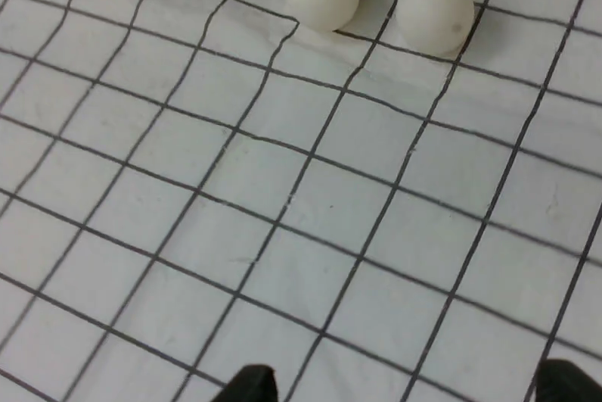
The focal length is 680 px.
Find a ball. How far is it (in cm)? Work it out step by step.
Location: (435, 8)
Endpoints: (398, 3), (473, 22)
Apparent size = sqrt((473 - 398)^2 + (22 - 3)^2) = 77 px
Actual size: about 4.1 cm
Distance = focal length * actual size / apparent size = 680 * 4.1 / 77 = 36.2 cm
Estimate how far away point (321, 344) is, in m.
0.32
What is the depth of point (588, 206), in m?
0.33
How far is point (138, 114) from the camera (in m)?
0.39
